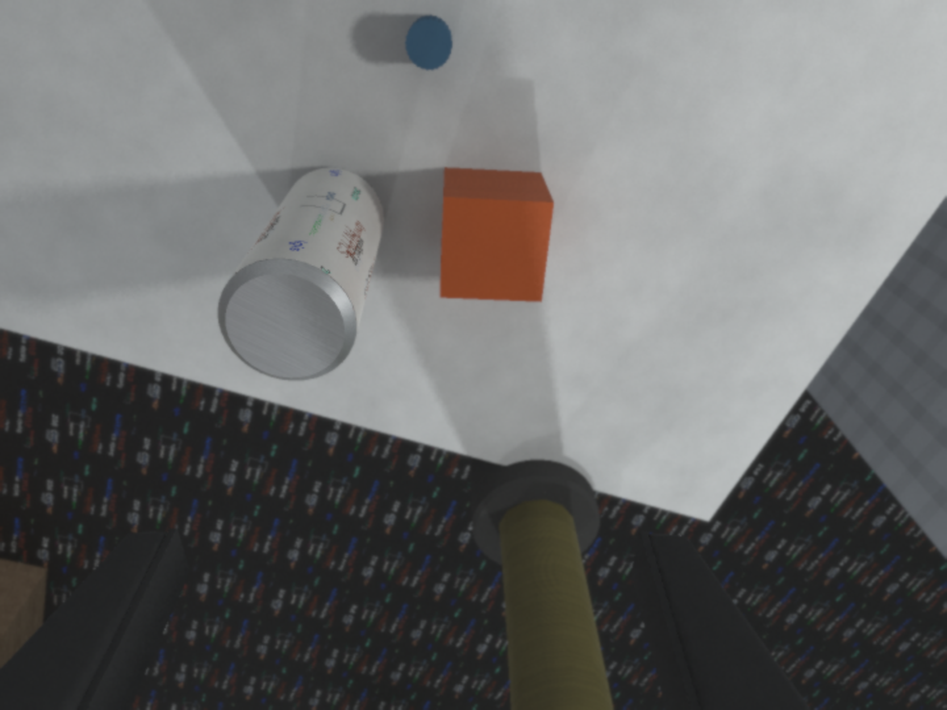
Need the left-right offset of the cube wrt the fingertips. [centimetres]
right 2.3 cm
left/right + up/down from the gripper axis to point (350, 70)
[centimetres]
left 4.8 cm; up 4.1 cm
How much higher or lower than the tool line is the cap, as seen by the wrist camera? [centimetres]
up 5.6 cm
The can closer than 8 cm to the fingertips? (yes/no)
no
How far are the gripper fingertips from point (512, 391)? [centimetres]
31.5 cm
